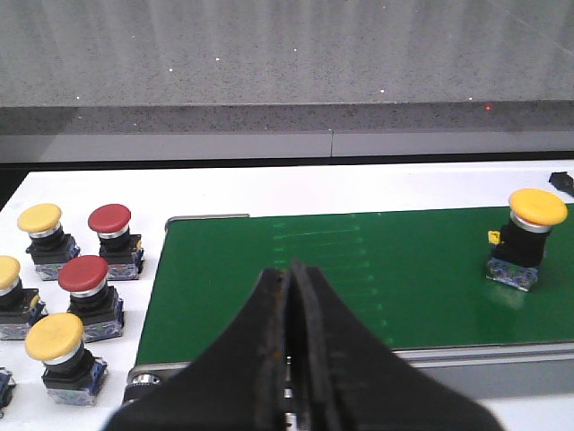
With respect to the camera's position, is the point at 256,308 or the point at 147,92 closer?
the point at 256,308

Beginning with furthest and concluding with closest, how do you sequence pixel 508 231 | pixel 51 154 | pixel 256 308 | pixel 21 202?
pixel 51 154
pixel 21 202
pixel 508 231
pixel 256 308

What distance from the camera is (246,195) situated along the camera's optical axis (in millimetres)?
559

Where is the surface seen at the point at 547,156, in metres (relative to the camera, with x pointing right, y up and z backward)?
(0.365, 0.054, -0.623)

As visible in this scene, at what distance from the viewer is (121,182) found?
0.582 m

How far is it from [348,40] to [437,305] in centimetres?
52.6

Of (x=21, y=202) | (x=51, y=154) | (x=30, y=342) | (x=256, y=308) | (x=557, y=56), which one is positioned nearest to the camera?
(x=256, y=308)

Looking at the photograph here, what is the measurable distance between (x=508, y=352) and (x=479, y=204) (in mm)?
263

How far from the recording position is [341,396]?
6.2cm

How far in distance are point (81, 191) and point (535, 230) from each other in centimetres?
50.8

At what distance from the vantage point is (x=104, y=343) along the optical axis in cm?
39.0

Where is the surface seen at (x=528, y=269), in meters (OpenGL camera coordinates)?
(0.184, -0.057, -0.340)

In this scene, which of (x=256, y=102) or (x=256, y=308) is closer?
(x=256, y=308)

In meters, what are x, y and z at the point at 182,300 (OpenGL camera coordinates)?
(-0.082, -0.082, -0.344)

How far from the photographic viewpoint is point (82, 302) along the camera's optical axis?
0.360 m

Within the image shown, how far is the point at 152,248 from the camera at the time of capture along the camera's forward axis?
48.4 cm

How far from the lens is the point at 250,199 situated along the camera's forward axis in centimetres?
55.1

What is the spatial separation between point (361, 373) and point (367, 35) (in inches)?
30.04

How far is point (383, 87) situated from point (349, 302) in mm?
340

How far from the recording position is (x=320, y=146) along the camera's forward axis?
60.0cm

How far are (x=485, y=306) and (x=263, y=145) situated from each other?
1.157 feet

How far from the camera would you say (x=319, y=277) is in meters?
0.109

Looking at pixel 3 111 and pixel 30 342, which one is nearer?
pixel 30 342
